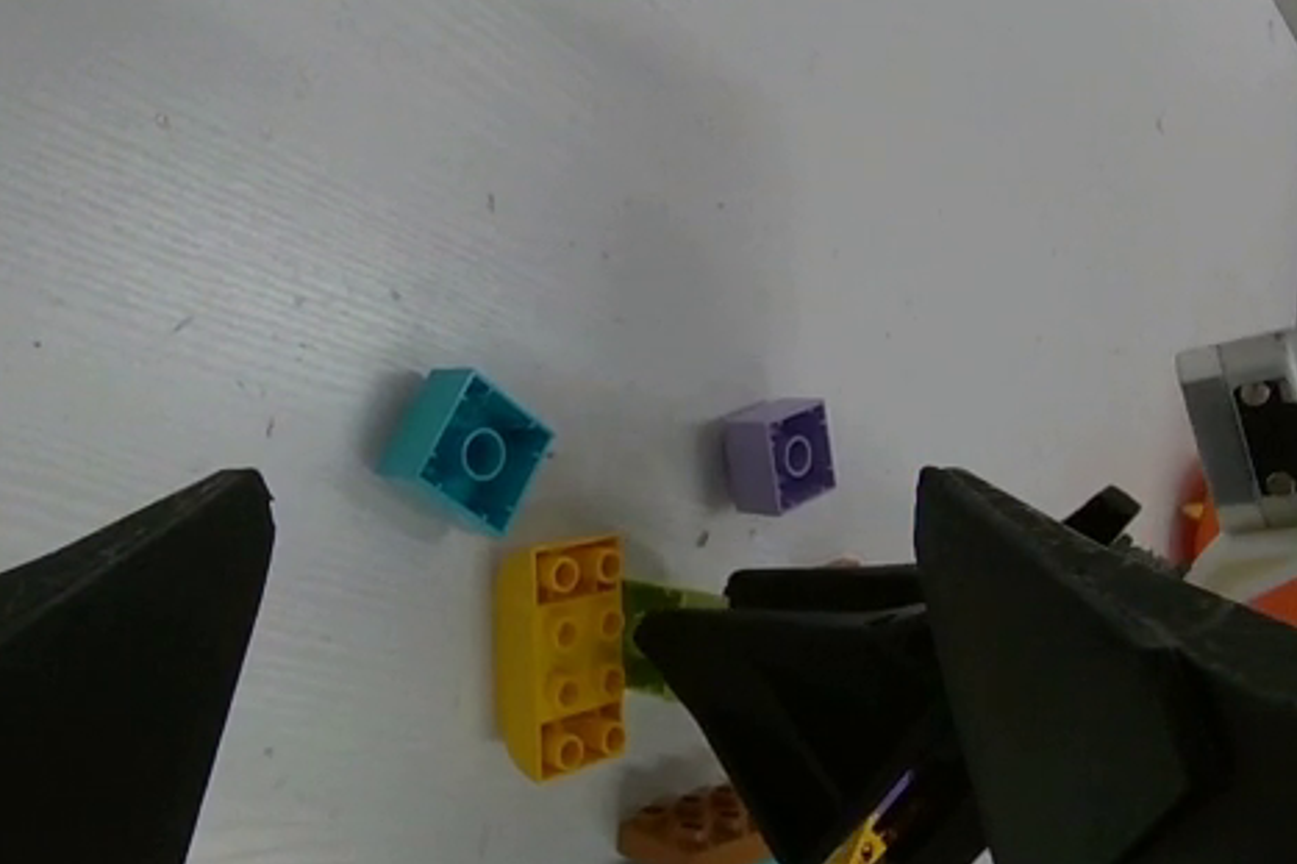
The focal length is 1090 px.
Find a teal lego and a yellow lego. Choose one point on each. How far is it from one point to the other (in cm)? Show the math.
Teal lego: at (467, 448), depth ≈ 27.9 cm
Yellow lego: at (559, 615), depth ≈ 29.1 cm
Difference in the image plane ≈ 5.1 cm
Depth difference = 29.1 - 27.9 = 1.2 cm
Distance = √(difference in the image plane² + depth difference²) = √(5.1² + 1.2²) = 5.2 cm
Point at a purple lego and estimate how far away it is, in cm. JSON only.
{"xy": [776, 440], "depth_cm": 35.6}
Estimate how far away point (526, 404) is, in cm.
30.7
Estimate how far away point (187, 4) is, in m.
0.244
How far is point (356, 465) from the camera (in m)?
0.272
